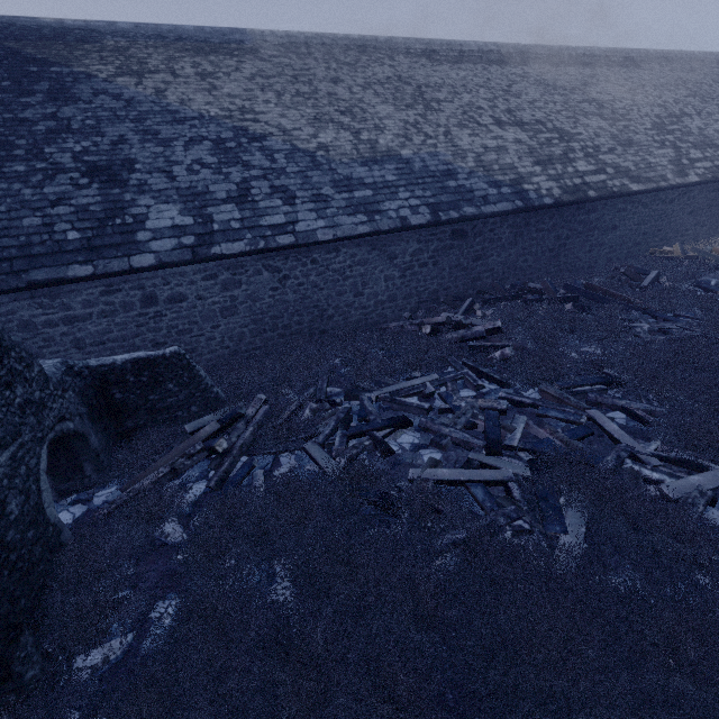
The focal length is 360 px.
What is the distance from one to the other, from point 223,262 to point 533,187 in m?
9.89

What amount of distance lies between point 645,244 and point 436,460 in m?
15.0

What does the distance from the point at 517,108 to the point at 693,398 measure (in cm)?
1294

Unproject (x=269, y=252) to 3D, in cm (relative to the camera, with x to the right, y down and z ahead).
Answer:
(-213, -253, 847)

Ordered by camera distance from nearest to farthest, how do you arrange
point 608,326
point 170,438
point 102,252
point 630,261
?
1. point 170,438
2. point 102,252
3. point 608,326
4. point 630,261

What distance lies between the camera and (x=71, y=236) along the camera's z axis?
7.47 metres

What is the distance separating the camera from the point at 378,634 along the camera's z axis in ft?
9.79

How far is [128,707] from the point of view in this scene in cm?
267

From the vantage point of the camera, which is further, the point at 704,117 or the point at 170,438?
the point at 704,117

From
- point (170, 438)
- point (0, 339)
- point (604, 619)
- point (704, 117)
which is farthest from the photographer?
point (704, 117)

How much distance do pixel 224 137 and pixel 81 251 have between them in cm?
480

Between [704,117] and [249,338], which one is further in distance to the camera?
[704,117]

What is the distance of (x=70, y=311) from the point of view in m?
7.43

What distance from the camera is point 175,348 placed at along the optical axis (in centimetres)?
616

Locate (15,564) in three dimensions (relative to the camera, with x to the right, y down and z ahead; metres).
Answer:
(-3.32, 1.98, 3.47)

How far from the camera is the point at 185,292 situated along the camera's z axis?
8.19 m

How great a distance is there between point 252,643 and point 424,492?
2.43 metres

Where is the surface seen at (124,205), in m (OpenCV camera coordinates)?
(-5.27, -3.46, 8.05)

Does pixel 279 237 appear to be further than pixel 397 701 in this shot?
Yes

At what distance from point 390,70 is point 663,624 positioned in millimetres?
16269

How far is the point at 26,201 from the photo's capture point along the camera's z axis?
7590 millimetres

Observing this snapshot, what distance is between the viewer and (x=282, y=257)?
8.79m

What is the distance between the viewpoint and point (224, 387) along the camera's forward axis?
7.79 meters
